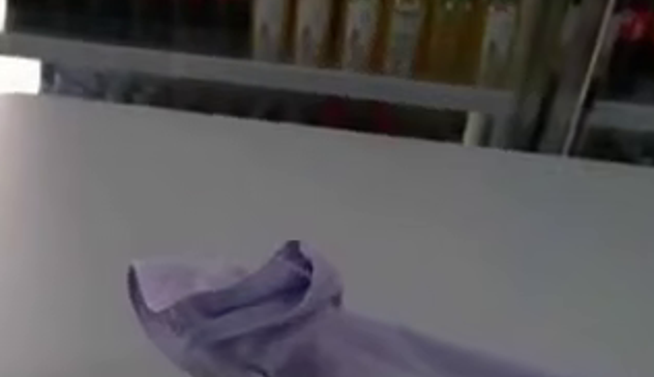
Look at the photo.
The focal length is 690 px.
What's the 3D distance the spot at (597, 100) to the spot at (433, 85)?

256 mm

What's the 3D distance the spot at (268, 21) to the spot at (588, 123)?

548 mm

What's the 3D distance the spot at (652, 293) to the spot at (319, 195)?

221 mm

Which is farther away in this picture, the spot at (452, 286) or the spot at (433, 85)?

The spot at (433, 85)

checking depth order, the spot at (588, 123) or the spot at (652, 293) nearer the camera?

The spot at (652, 293)

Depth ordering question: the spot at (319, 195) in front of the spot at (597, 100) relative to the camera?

Yes

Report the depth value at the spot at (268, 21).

1134 mm

